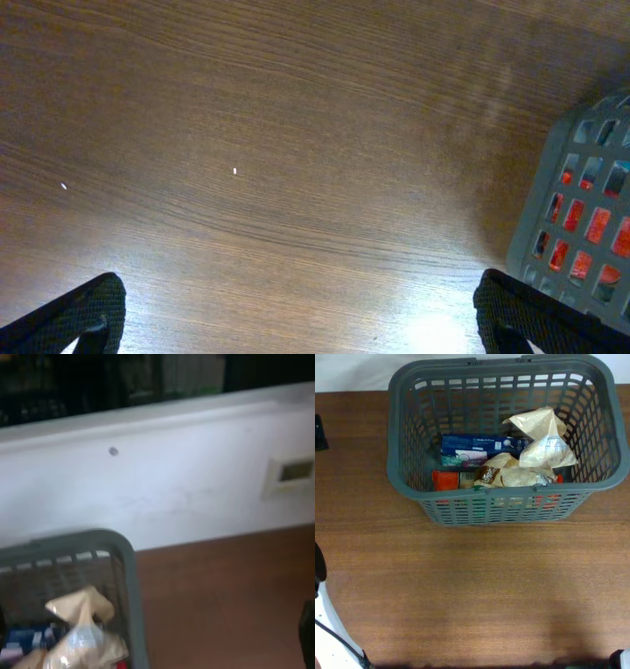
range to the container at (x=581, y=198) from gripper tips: 11 inches.
